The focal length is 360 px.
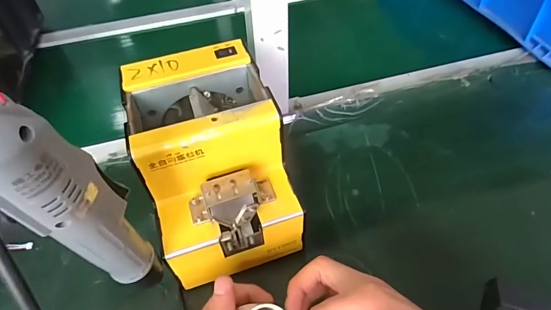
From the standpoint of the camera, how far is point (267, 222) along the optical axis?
0.309 metres

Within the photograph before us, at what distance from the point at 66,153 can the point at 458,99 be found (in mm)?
504

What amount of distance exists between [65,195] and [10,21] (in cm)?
59.2

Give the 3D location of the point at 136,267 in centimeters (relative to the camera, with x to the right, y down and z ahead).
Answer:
(-9.9, 8.0, 25.5)

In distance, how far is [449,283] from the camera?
34.7cm

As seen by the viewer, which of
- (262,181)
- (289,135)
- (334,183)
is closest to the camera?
(262,181)

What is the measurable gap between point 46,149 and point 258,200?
186 millimetres

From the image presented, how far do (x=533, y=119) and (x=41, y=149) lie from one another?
1.830ft

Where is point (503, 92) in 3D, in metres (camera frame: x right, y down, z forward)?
(0.327, -0.089, 0.517)

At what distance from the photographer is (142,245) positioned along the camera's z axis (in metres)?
0.261

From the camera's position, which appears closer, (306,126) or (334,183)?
(334,183)

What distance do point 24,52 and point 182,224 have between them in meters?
0.523

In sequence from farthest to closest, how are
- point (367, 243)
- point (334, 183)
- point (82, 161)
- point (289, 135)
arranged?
1. point (289, 135)
2. point (334, 183)
3. point (367, 243)
4. point (82, 161)

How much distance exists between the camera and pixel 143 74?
0.339 metres

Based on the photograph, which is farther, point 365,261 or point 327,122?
point 327,122

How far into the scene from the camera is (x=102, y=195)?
0.656 feet

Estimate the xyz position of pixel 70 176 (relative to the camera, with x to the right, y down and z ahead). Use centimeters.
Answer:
(-9.8, 1.0, 17.3)

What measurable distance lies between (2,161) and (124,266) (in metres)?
0.127

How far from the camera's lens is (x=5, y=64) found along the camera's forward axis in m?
0.555

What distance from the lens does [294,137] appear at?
1.546 feet

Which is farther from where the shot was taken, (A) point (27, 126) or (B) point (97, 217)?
(B) point (97, 217)

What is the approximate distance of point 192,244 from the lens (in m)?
0.300

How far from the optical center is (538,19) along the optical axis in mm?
543
